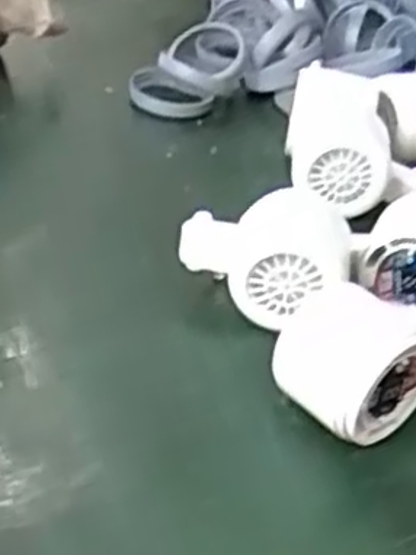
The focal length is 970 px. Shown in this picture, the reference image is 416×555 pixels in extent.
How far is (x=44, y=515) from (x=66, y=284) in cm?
16.4

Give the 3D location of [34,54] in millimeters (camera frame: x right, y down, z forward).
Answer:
(-128, -163, 752)

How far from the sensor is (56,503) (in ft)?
1.226

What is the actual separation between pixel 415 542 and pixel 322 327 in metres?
0.101

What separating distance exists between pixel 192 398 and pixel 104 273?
0.107 m

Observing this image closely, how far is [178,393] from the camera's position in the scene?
1.436ft

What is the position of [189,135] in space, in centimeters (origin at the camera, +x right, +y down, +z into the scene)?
(-1.1, -9.3, 66.4)

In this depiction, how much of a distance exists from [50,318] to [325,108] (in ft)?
0.776

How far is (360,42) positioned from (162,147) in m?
0.193

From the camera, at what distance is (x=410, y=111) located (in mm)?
645

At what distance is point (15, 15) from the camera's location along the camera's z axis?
65.8 cm

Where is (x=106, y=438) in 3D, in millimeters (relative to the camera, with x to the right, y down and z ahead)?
(-43, 68, 405)

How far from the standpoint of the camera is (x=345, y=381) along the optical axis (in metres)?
0.407

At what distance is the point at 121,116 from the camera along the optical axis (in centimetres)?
67.8

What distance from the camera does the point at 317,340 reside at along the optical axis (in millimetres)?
421

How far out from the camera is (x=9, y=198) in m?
0.559

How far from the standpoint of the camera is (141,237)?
0.542 meters
